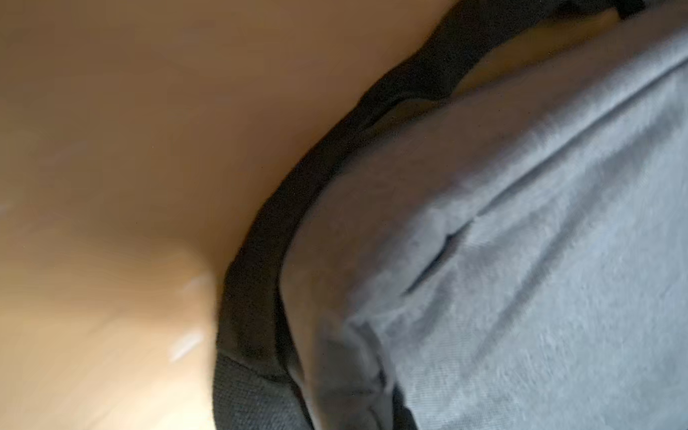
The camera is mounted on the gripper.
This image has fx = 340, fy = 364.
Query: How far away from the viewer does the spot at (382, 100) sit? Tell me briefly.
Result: The spot at (382, 100) sits 13.6 cm from the camera.
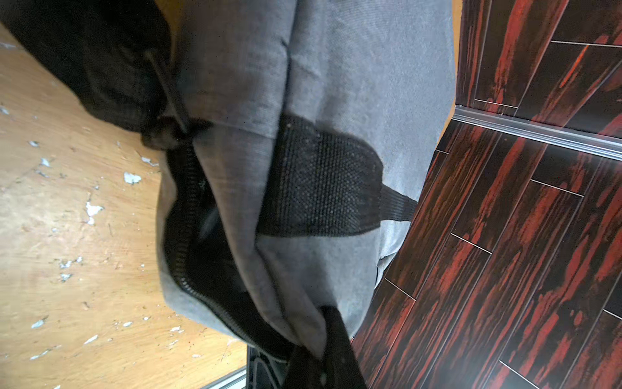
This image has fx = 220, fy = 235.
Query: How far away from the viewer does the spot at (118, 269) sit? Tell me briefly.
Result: The spot at (118, 269) sits 15.0 cm from the camera.
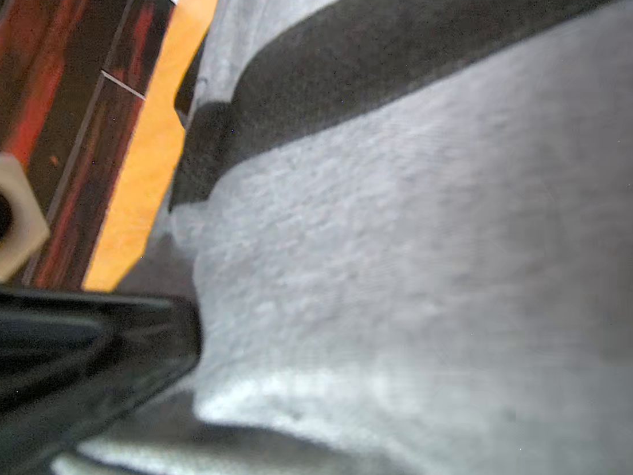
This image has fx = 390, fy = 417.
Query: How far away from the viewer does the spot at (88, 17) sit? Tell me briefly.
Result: The spot at (88, 17) sits 54.4 cm from the camera.
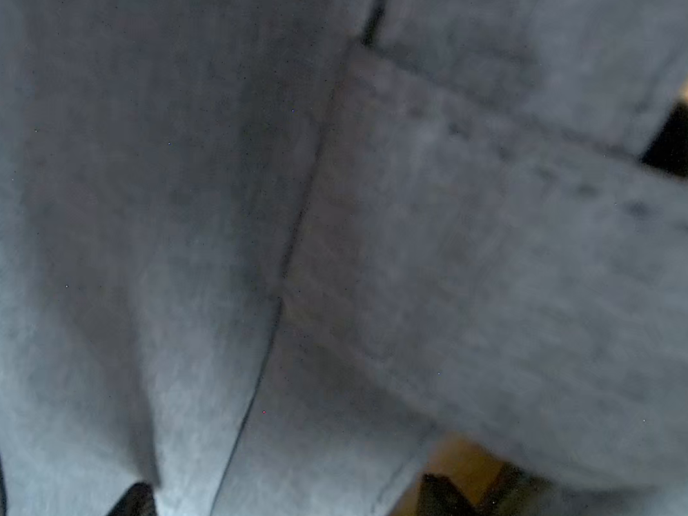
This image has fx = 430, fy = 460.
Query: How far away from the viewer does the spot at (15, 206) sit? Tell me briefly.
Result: The spot at (15, 206) sits 7.0 cm from the camera.
